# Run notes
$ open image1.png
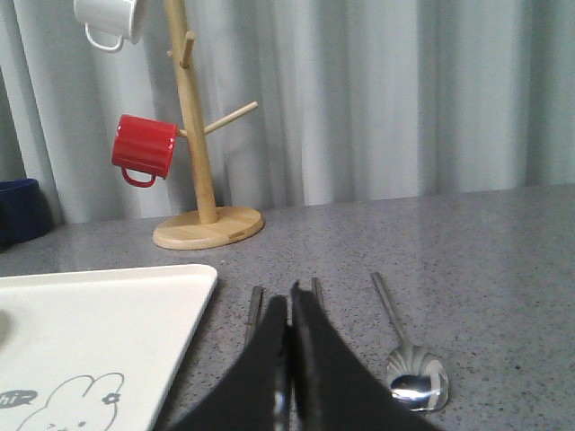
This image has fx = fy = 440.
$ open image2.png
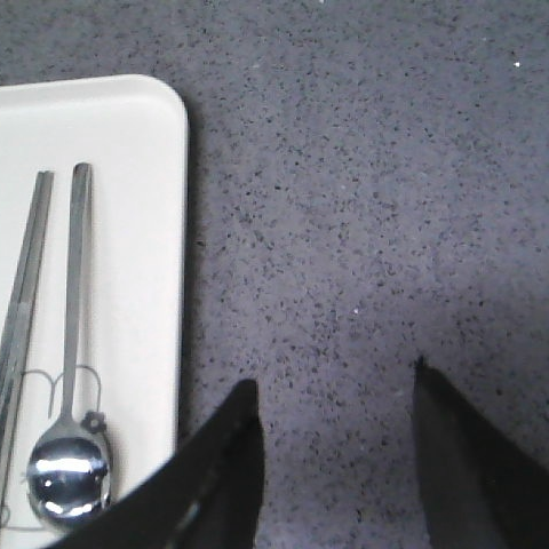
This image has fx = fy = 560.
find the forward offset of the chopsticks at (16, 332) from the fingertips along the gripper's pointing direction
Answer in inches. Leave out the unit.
5.7

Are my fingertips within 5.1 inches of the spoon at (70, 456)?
nope

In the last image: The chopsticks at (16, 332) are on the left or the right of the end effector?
left

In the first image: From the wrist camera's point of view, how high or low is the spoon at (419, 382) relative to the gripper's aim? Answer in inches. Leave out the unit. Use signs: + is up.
-5.0

